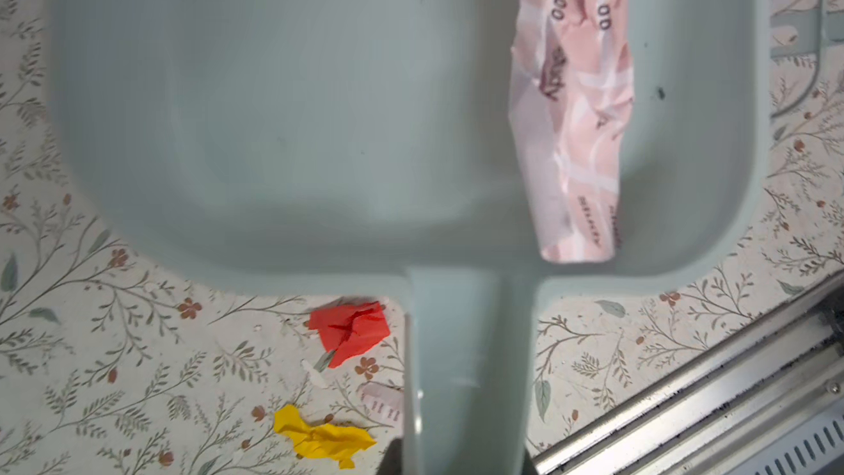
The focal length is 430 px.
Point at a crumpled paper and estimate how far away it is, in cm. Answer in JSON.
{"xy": [575, 88], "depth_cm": 9.5}
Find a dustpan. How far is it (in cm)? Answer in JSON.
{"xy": [310, 67], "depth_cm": 9.5}
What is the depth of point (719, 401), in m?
0.40
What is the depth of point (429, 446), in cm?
7.2
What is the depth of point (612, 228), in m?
0.10
